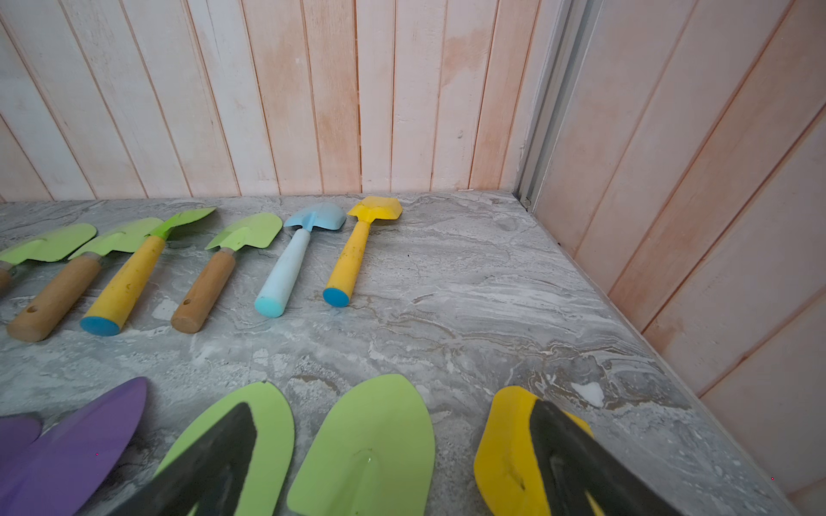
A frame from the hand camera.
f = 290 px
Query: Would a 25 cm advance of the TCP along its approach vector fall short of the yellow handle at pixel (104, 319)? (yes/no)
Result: No.
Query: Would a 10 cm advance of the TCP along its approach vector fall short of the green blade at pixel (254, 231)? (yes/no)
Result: Yes.
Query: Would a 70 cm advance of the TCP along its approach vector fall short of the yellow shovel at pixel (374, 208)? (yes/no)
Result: No.
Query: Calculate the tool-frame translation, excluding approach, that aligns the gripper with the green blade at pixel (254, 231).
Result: Left by 0.170 m / down by 0.041 m.
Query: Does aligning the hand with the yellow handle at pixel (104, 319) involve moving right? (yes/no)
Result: No.
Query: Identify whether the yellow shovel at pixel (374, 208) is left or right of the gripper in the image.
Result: Left.
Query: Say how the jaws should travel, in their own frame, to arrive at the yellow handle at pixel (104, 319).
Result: Left by 0.238 m / down by 0.060 m / forward by 0.122 m.
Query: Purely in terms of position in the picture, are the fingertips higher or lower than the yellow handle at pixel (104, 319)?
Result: Lower.
